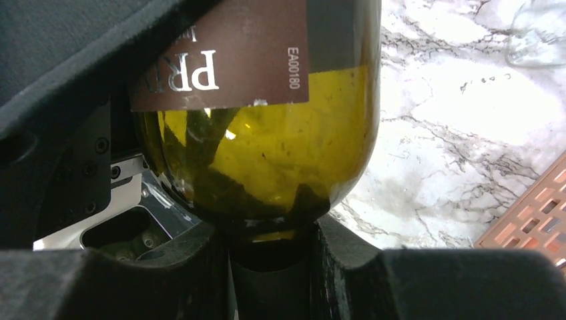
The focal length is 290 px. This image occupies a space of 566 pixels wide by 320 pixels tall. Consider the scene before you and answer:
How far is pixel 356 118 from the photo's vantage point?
0.262 feet

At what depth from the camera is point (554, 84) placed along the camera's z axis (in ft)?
0.84

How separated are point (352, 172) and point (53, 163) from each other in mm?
76

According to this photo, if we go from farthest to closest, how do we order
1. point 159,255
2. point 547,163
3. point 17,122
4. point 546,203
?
point 547,163 > point 546,203 > point 159,255 > point 17,122

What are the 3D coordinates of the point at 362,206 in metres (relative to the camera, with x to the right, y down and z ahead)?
(0.087, 0.050, 0.324)

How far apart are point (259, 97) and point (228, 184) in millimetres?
24

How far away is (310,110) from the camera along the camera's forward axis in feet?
0.23

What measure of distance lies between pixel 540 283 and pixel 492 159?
299 millimetres

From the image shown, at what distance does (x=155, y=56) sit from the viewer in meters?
0.06

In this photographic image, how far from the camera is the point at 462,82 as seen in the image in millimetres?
280

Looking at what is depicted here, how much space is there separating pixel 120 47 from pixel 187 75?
0.050ft

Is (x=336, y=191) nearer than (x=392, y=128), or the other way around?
(x=336, y=191)

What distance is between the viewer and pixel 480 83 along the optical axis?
0.902 feet

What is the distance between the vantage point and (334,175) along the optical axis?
8.2 cm

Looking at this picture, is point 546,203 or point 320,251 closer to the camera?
point 320,251

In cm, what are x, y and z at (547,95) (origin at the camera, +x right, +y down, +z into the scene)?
(23.7, -6.0, 25.8)

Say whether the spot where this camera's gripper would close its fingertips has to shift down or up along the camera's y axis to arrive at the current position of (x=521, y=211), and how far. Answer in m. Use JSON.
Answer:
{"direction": "down", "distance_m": 0.026}

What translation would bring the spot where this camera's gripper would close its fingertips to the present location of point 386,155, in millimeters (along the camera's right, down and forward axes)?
(115, -26, 161)

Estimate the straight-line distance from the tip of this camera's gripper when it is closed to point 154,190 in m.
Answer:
0.33

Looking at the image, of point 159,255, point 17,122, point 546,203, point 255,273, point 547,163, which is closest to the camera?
point 17,122

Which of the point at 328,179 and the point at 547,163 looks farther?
the point at 547,163

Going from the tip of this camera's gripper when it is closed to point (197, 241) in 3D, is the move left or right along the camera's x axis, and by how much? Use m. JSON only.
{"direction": "left", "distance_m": 0.020}

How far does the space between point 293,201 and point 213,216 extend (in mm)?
23

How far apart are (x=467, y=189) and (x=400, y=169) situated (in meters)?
0.07

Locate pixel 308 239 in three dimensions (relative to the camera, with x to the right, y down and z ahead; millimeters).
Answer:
(8, 26, 99)

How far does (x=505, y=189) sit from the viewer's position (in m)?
0.27

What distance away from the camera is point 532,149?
264mm
